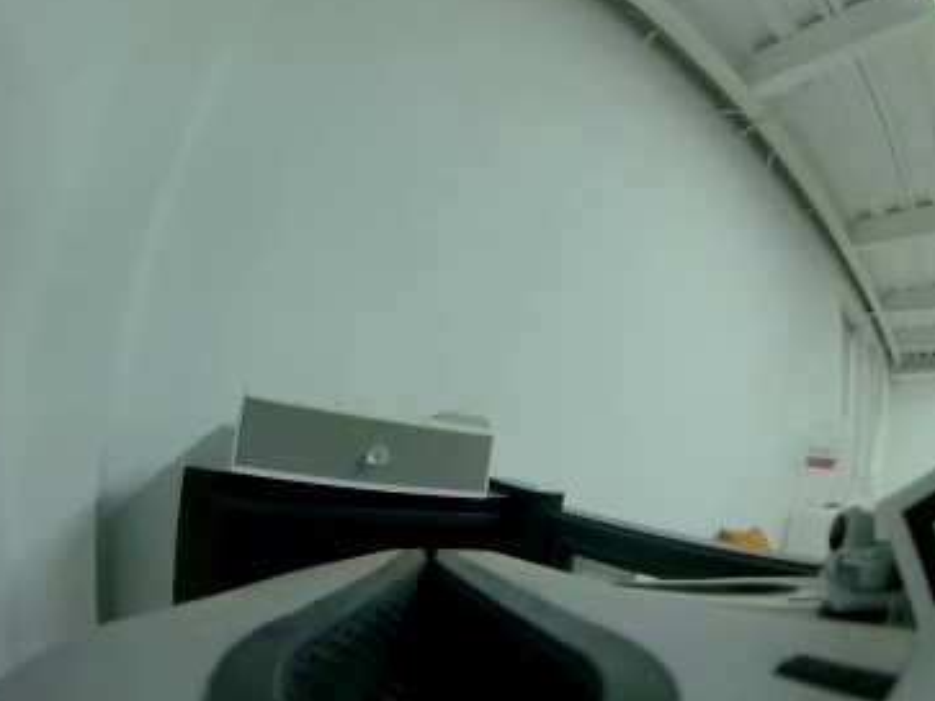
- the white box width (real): 0.058 meters
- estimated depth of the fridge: 0.340 meters
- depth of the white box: 0.336 meters
